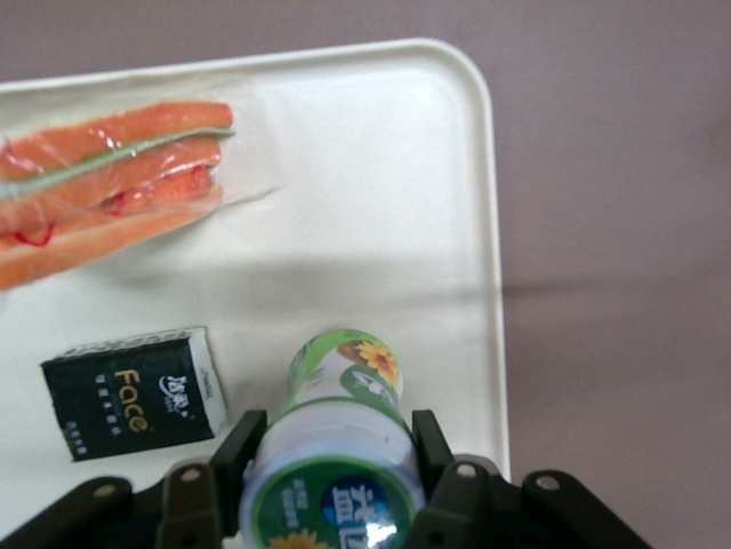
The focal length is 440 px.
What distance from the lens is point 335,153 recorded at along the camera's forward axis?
8.56 inches

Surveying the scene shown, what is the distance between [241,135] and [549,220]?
16.2 cm

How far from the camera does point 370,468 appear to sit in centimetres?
11.6

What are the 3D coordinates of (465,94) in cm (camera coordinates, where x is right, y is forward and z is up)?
(4.6, 21.1, 8.7)

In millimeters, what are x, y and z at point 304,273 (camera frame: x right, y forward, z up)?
(-34, 228, 1)

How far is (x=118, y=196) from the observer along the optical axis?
0.514ft

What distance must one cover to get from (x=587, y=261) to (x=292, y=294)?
0.157 metres

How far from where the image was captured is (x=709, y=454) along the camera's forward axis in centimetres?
25.7

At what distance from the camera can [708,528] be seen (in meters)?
0.267

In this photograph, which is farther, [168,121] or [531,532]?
[168,121]

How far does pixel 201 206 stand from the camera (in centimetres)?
19.9

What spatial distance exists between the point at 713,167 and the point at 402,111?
0.164 m

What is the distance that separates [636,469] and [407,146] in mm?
230

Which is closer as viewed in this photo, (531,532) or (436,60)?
(531,532)

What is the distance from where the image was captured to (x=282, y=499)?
11.8 centimetres

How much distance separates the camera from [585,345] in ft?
0.795

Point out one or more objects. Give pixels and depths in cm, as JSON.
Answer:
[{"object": "cream tray", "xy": [377, 150], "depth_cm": 21.7}, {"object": "green gum", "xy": [337, 447], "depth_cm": 11.7}, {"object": "small black box", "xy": [135, 392], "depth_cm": 20.6}]

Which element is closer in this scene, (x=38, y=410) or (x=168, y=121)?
(x=168, y=121)
